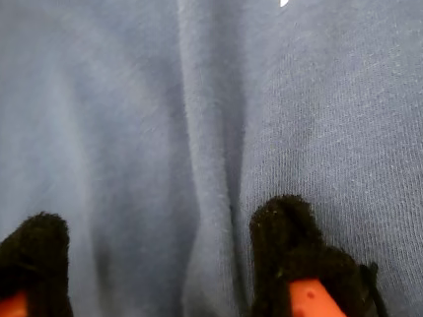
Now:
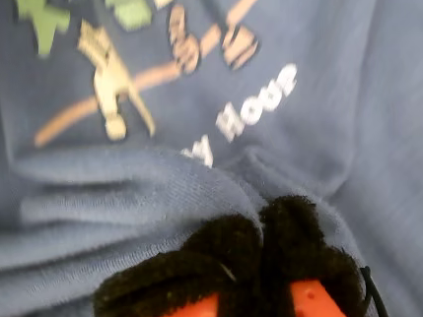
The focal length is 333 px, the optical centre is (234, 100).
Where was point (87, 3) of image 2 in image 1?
out of view
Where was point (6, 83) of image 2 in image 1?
out of view
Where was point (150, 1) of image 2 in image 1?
out of view
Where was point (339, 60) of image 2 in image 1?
out of view
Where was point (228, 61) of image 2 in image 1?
out of view
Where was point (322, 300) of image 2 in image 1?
on the gripper
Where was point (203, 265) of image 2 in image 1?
on the gripper
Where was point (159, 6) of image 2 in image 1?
out of view
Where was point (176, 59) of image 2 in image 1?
out of view
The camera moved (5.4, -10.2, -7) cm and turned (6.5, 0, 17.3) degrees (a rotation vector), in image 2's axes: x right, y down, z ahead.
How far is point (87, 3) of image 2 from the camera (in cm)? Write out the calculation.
Same point in image 1: out of view, so can't triangulate
Depth by eye: about 14.0 cm
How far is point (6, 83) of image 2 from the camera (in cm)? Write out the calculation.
Same point in image 1: out of view, so can't triangulate
Depth by eye: about 14.3 cm
